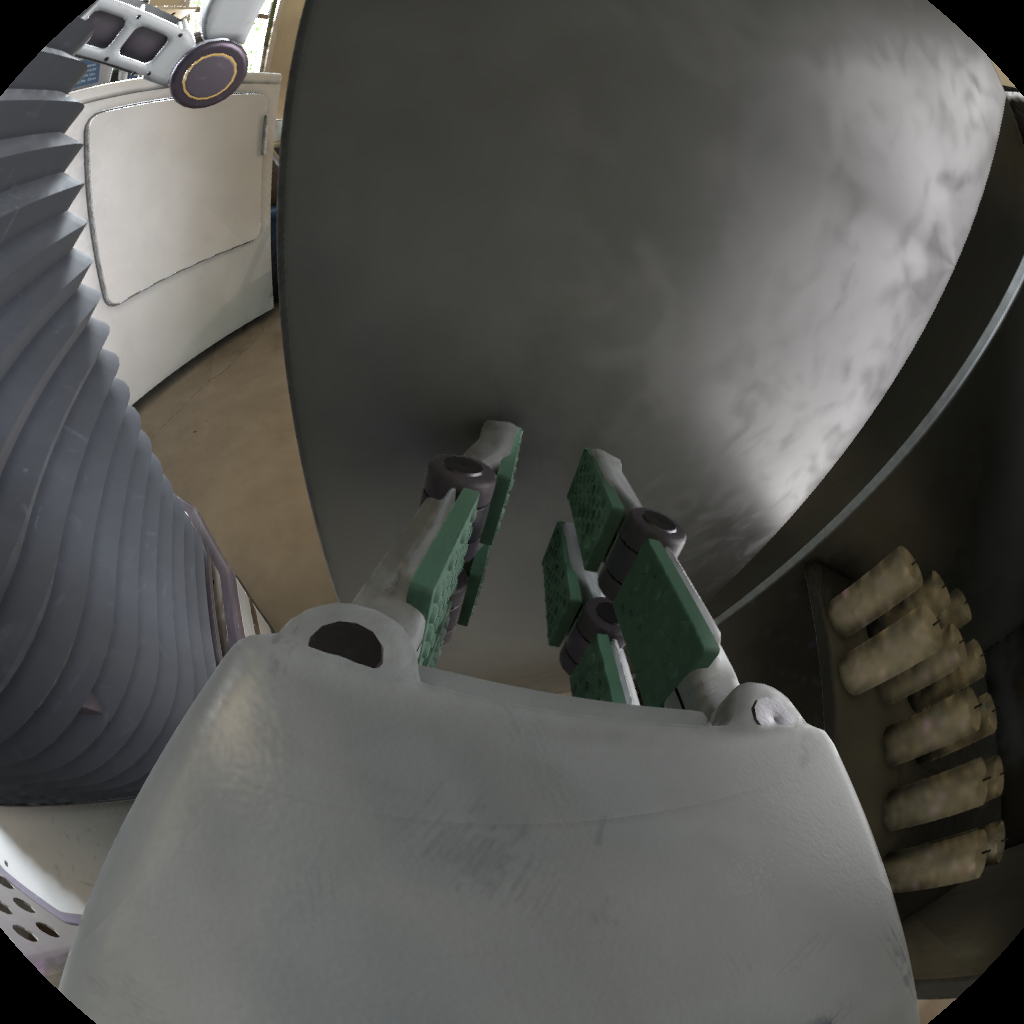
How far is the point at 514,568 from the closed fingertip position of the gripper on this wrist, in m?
0.091

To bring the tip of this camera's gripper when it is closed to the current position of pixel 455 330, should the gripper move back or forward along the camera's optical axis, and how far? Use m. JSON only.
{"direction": "back", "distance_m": 0.027}

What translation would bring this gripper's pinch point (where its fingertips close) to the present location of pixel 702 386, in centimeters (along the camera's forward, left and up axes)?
(0.5, -6.5, 5.1)

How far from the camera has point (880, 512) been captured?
0.814 feet

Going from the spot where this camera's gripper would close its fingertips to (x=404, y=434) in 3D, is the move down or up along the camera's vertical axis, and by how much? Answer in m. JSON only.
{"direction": "up", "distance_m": 0.030}

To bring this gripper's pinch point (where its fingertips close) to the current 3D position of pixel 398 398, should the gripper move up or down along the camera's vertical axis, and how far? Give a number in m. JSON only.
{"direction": "up", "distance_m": 0.039}

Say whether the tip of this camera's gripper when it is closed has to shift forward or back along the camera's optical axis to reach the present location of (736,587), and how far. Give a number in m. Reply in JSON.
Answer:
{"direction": "forward", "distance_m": 0.210}

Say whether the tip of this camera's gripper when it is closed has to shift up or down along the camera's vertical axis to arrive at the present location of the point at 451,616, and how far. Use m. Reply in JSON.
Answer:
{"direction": "down", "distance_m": 0.023}

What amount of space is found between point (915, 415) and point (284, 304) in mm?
361

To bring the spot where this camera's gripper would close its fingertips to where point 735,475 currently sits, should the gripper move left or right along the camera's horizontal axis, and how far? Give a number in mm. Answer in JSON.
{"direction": "right", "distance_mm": 110}

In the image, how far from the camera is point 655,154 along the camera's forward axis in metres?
0.067

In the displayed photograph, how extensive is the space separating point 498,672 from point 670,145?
0.420 metres

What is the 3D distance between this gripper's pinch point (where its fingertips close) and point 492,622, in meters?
0.163

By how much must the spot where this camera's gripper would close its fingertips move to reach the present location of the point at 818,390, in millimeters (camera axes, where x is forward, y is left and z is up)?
(14, -139, 62)

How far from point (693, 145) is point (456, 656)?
35.1 cm

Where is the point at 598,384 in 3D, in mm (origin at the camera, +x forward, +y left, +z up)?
(127, -29, 43)

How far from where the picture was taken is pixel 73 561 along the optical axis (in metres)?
0.111

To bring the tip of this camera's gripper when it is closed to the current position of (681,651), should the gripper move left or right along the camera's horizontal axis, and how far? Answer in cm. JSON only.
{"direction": "right", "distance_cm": 2.2}

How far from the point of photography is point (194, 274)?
0.747 metres

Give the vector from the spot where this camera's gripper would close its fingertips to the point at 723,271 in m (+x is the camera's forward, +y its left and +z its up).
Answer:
(-0.033, -0.059, 0.079)
